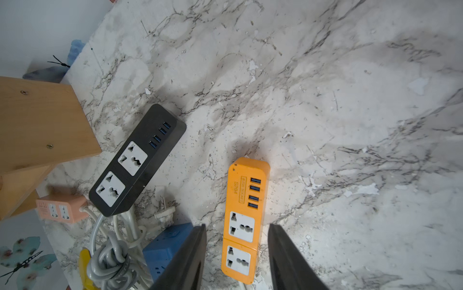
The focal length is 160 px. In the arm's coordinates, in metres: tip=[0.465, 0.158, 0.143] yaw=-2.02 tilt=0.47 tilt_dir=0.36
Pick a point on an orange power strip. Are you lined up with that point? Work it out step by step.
Orange power strip: pixel (248, 171)
Spot straight below the gripper: (264, 177)
Offset right in the picture ≈ -0.020 m
Offset up in the picture ≈ 0.004 m
Picture right, in the arm's axes = (cos(yaw), sin(yaw)) = (cos(-2.02), sin(-2.02)) = (-0.434, -0.901)
Picture up, in the arm's axes = (-sin(yaw), cos(yaw)) = (0.901, -0.434)
Move = offset right × picture right + offset up × picture up = -0.020 × (-0.434, -0.901) + 0.004 × (0.901, -0.434) = (0.012, 0.016) m
New position = tip + move = (0.465, 0.158) + (0.012, 0.016) = (0.477, 0.174) m
Distance to move = √(0.012² + 0.016²) = 0.02000 m
Lined up (within 0.02 m)? 0.02000 ≥ 0.02, so no
